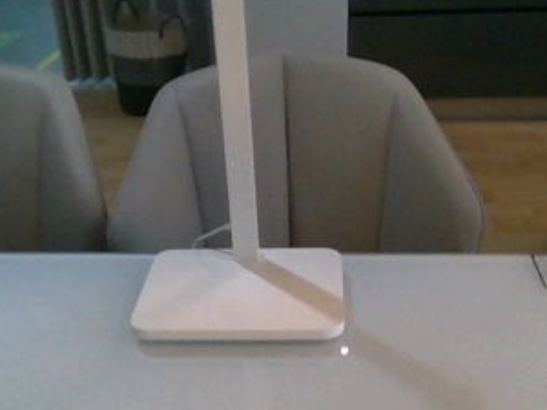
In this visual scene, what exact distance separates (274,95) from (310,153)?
0.096m

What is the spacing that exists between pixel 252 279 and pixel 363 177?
0.998 ft

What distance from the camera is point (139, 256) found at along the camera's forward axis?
0.899 meters

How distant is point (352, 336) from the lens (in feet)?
2.429

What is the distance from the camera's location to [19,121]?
107.2cm

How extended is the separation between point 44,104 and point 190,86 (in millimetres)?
213

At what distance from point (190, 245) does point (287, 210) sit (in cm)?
15.7

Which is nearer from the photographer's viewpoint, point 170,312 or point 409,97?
point 170,312

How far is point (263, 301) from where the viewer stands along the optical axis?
0.767 m

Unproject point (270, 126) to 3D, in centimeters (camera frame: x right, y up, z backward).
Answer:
(-0.4, 10.9, -106.1)

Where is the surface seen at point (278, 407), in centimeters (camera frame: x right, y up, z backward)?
(0.4, -18.4, -64.4)

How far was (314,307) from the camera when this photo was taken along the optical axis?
0.754 meters

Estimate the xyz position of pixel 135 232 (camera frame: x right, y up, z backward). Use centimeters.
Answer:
(-18.5, -3.8, -98.7)

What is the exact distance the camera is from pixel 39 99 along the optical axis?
1069 millimetres

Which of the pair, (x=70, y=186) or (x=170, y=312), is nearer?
(x=170, y=312)

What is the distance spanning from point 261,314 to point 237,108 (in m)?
0.208

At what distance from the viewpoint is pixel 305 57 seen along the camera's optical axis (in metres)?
1.058

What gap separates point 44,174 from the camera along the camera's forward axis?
3.492ft

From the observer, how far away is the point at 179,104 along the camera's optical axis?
1.049m

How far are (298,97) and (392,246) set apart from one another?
0.250 m

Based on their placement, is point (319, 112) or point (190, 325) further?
point (319, 112)
